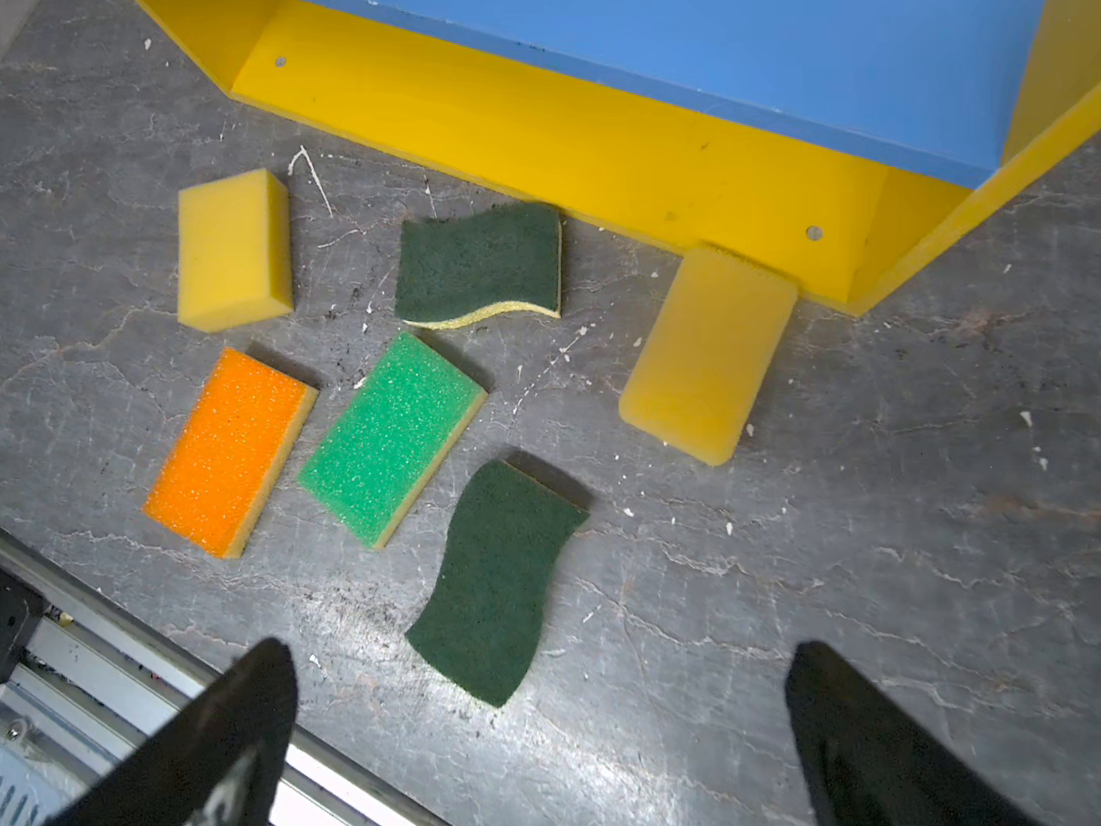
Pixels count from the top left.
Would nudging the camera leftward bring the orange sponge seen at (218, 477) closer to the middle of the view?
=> yes
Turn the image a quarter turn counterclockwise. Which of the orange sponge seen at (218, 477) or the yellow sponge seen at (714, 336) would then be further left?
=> the yellow sponge
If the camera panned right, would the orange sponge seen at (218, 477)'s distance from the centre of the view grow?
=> yes
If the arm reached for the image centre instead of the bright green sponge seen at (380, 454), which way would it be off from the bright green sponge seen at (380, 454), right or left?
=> right
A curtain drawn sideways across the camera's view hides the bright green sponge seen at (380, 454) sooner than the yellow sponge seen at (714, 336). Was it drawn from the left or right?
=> left
